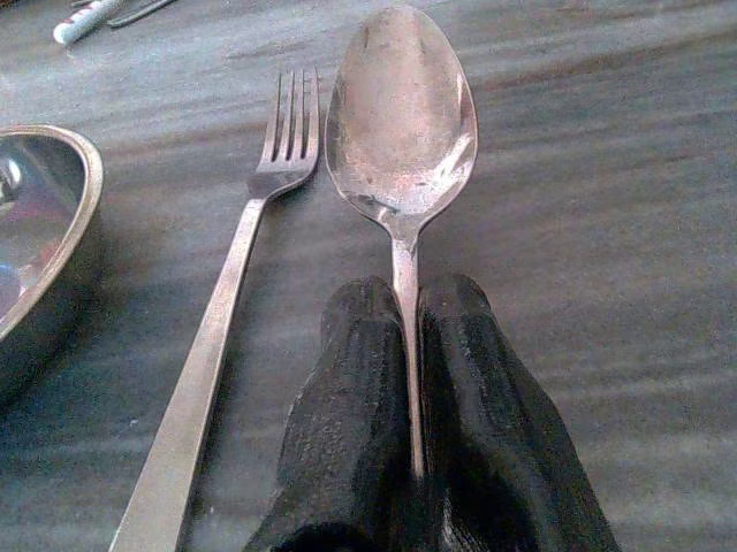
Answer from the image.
Question: Farther one, the spot at pixel (724, 122) or the spot at pixel (516, 324)?
Answer: The spot at pixel (724, 122).

Question: Farther one, the spot at pixel (518, 282) or the spot at pixel (144, 301)?
Answer: The spot at pixel (144, 301).

Question: Farther one, the spot at pixel (518, 323) or the spot at pixel (118, 248)?
Answer: The spot at pixel (118, 248).

